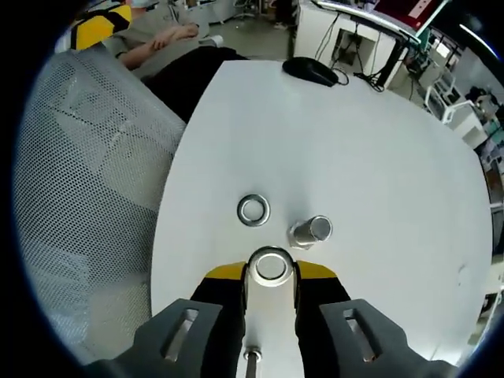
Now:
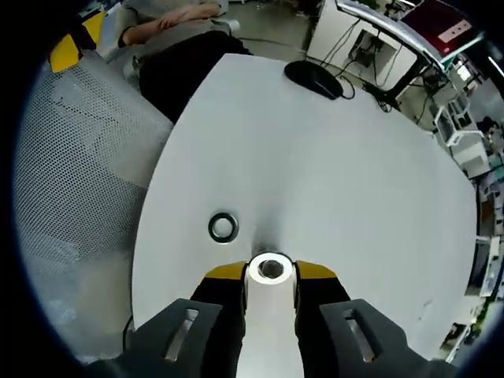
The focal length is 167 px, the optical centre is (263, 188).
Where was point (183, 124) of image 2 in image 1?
[194, 125]
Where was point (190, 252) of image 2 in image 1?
[219, 244]
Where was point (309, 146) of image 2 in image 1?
[321, 126]
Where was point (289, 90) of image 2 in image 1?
[289, 84]
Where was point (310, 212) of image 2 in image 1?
[336, 183]
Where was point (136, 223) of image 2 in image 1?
[153, 228]
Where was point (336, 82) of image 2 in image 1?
[330, 71]
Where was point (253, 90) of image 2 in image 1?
[258, 87]
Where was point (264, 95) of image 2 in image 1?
[269, 90]
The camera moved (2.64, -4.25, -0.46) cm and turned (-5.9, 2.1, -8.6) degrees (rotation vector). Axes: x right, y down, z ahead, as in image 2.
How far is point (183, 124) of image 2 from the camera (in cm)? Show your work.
Match in image 1: (194, 125)
Lens distortion: too large to triangulate
Depth ≈ 21.8 cm
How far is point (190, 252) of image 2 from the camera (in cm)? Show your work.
Match in image 1: (219, 244)
Lens distortion: too large to triangulate
Depth ≈ 17.9 cm
